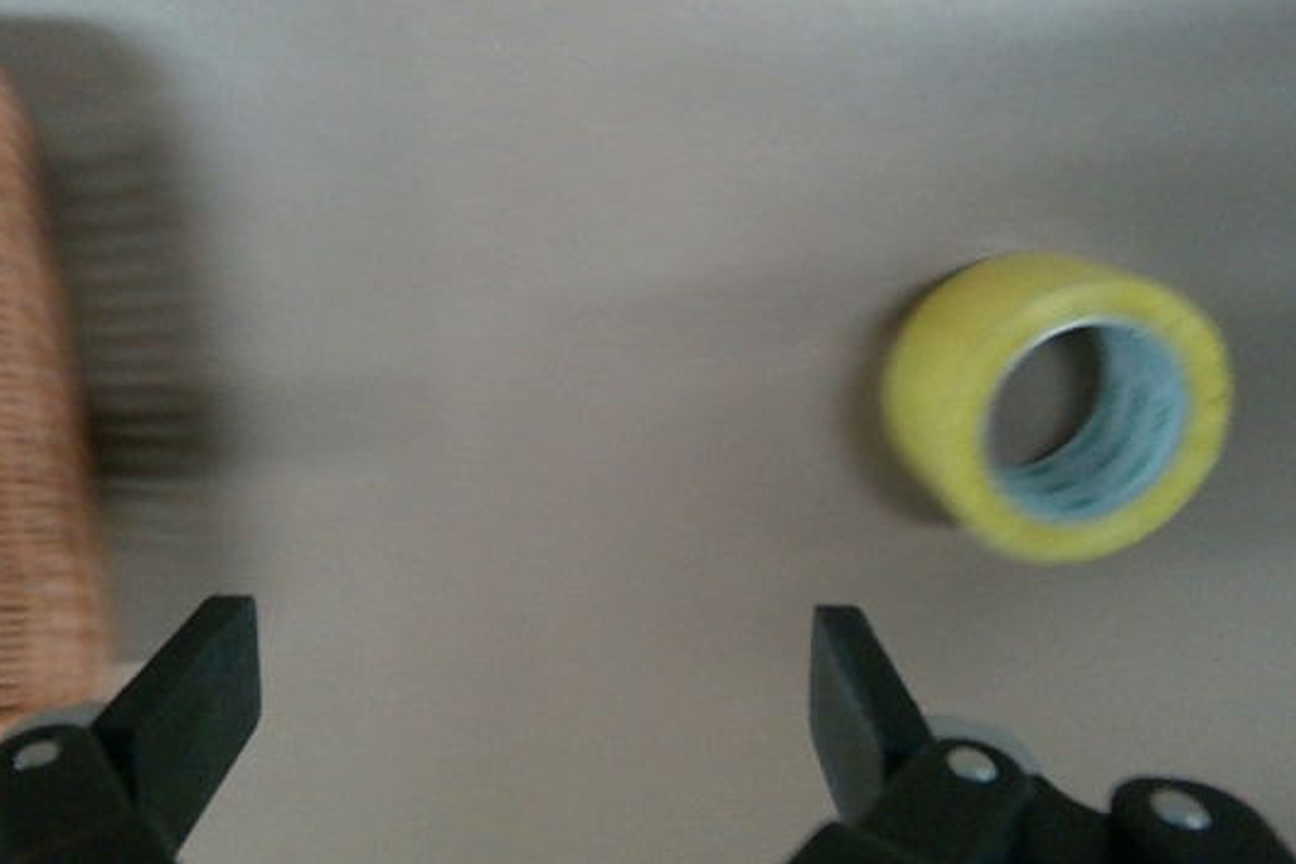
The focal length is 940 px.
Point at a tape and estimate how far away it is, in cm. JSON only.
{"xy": [952, 389], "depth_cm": 32.8}
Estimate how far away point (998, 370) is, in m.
0.322
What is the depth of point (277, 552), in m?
0.367
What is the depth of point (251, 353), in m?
0.346
